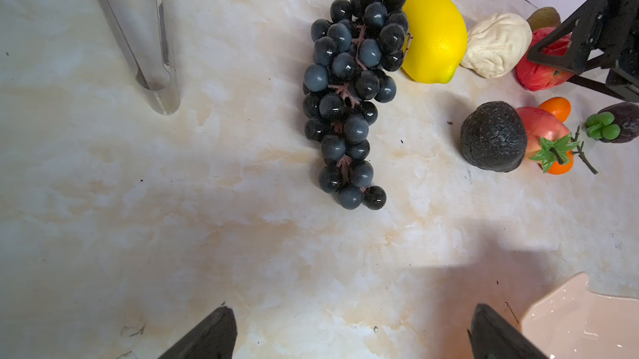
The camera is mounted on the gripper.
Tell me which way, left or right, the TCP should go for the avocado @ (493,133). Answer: right
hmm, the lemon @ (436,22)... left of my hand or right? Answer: right
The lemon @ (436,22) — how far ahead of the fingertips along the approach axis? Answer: 18.6 centimeters
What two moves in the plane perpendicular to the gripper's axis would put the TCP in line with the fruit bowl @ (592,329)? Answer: right 22.1 centimeters; down 12.8 centimeters
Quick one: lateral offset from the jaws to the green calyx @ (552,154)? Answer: right 23.1 centimeters
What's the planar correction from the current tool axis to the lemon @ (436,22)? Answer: right 7.7 centimeters; up 10.5 centimeters
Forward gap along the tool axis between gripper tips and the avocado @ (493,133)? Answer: 15.4 centimeters
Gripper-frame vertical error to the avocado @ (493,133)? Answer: up 2.2 centimeters
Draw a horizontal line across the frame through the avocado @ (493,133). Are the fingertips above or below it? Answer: below
